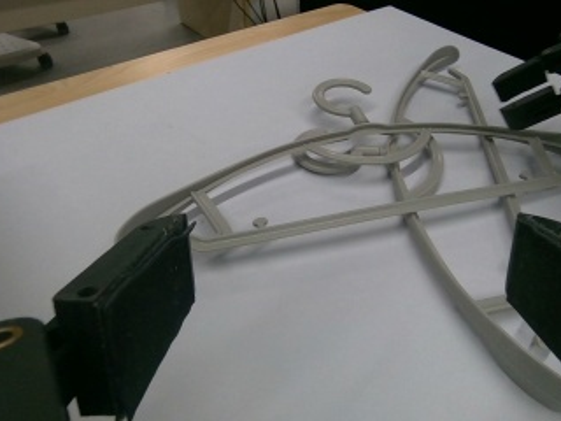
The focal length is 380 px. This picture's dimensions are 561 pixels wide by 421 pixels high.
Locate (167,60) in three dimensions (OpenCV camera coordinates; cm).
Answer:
(-14.3, -19.1, 49.7)

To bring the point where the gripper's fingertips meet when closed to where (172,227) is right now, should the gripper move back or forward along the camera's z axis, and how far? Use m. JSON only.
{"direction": "back", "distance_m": 0.025}

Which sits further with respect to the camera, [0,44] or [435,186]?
[0,44]

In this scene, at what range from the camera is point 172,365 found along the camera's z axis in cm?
21.6

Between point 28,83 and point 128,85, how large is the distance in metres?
1.421

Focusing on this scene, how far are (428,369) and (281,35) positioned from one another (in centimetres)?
49.2

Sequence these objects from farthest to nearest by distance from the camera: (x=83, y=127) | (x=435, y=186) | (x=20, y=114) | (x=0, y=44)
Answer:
1. (x=0, y=44)
2. (x=20, y=114)
3. (x=83, y=127)
4. (x=435, y=186)

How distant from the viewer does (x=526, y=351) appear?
0.644 feet

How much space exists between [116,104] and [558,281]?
411mm

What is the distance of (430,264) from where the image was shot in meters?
0.261

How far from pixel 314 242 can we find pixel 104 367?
0.707 feet

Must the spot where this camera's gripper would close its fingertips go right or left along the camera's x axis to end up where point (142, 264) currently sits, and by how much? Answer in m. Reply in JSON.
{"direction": "left", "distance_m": 0.045}

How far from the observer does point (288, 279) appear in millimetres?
254

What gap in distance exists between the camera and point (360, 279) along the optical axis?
25.3cm

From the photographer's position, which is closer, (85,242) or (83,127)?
(85,242)

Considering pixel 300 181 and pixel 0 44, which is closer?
pixel 300 181

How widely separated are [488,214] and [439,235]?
0.168ft

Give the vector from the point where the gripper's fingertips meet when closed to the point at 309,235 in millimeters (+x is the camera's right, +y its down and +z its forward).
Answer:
(3, 11, 168)

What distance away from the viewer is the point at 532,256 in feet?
0.265

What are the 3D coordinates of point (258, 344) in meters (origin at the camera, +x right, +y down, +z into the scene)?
(-0.012, 0.078, 0.223)

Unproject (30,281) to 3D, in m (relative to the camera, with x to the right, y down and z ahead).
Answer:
(-0.158, 0.045, 0.255)

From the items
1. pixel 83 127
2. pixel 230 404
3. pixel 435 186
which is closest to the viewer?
pixel 230 404

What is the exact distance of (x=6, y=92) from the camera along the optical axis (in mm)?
1497

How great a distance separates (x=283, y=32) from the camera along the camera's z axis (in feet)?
1.845

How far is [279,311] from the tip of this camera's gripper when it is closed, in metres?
0.138

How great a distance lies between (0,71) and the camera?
5.233 ft

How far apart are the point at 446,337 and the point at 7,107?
0.470 metres
